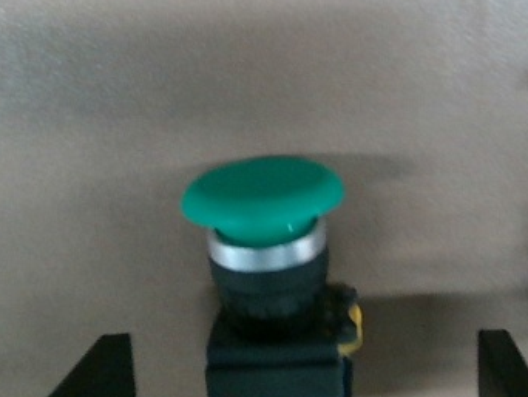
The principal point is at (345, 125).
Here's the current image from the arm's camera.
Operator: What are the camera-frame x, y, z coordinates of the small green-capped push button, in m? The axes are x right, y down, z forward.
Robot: [-0.018, 0.017, 0.136]
